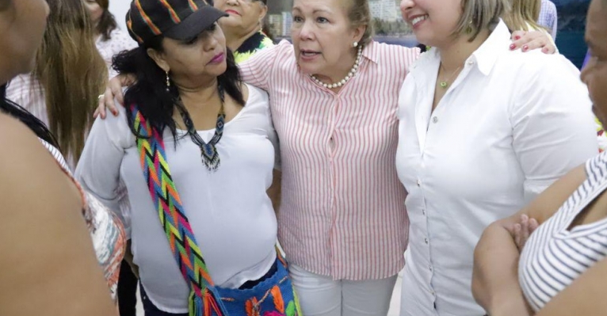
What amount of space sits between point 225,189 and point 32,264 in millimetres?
996

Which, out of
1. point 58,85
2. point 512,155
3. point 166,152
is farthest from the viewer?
point 58,85

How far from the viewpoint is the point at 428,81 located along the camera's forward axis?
1510mm

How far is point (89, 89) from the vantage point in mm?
2085

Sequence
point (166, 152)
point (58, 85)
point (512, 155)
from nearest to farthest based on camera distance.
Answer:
point (512, 155), point (166, 152), point (58, 85)

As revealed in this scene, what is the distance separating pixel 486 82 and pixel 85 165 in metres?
1.22

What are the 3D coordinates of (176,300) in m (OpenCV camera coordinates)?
(-0.40, 0.45, 1.63)

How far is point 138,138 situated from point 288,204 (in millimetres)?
576

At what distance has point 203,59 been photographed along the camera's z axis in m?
1.56

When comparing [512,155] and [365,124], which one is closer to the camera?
[512,155]

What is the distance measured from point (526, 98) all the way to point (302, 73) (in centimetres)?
81

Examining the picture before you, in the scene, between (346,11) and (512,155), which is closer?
(512,155)

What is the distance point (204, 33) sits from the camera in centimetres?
156

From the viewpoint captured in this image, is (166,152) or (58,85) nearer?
(166,152)

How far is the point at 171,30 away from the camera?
4.98 ft

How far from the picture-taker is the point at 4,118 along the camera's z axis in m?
0.61

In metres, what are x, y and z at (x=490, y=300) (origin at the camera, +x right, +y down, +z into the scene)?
(0.34, 0.26, 0.91)

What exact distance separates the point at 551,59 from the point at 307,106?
80 centimetres

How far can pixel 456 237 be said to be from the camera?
1.38m

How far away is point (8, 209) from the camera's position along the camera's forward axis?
22.2 inches

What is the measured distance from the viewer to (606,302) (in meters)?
0.57

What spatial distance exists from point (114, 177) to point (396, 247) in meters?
0.96

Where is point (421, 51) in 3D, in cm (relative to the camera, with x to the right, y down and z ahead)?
(52, -47, 216)
